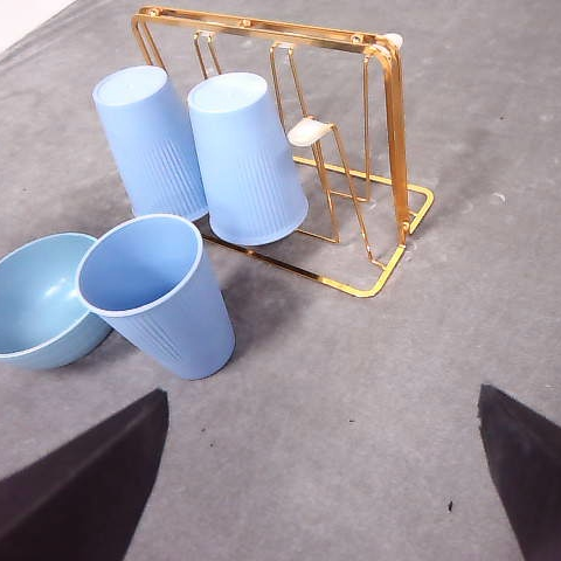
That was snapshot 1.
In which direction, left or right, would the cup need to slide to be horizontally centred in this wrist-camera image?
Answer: right
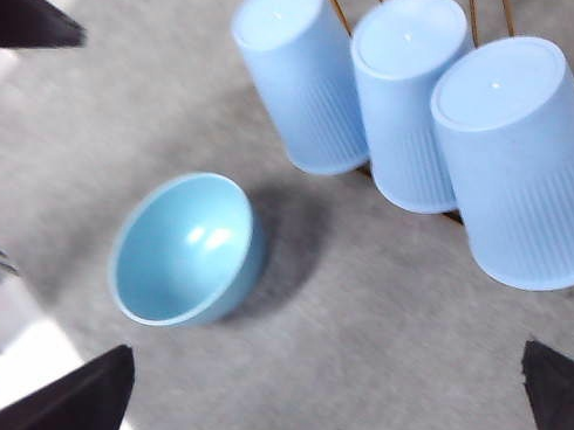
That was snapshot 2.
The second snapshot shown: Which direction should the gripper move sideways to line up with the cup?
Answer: right
